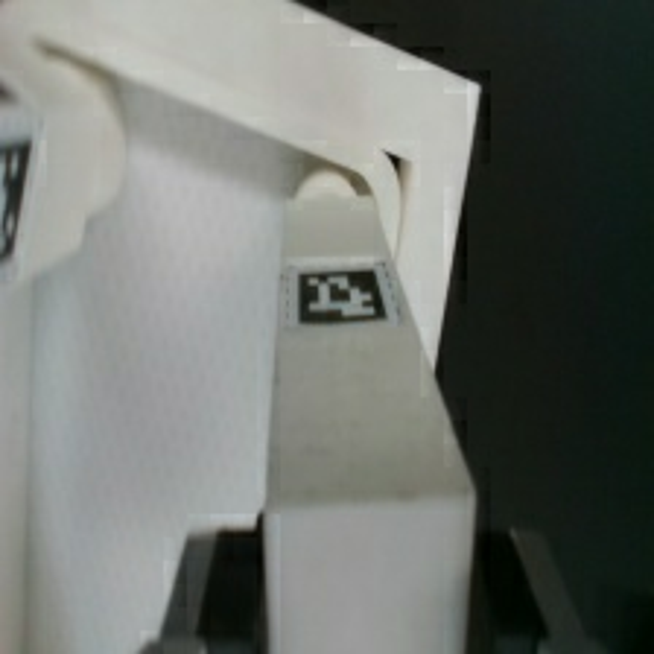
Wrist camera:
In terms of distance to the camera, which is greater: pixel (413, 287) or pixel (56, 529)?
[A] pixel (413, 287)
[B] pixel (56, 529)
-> [B]
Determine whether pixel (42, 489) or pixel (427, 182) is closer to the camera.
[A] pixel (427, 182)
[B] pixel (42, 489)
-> [A]
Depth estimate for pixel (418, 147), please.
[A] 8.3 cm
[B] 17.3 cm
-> [B]
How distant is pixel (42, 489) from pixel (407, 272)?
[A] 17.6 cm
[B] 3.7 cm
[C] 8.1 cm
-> [A]
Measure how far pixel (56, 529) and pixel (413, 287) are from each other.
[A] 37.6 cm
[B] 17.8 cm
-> [B]
